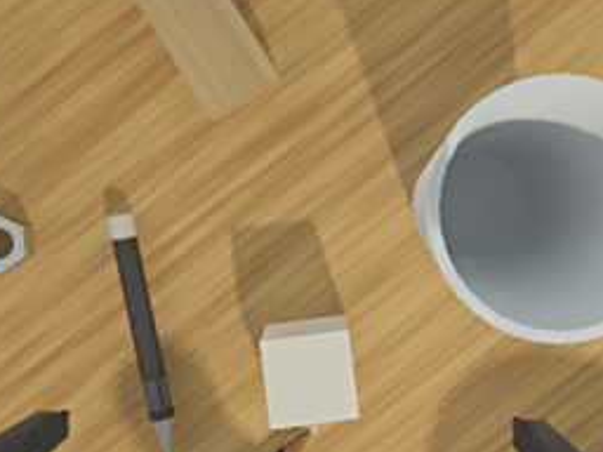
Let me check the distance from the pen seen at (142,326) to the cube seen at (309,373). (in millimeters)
69 millimeters
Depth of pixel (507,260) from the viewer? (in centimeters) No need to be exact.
25 centimeters
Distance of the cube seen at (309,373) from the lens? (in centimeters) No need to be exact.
24 centimeters
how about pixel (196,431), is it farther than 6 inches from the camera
yes
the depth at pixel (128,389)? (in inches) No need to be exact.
11 inches
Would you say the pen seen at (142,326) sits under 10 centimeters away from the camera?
no
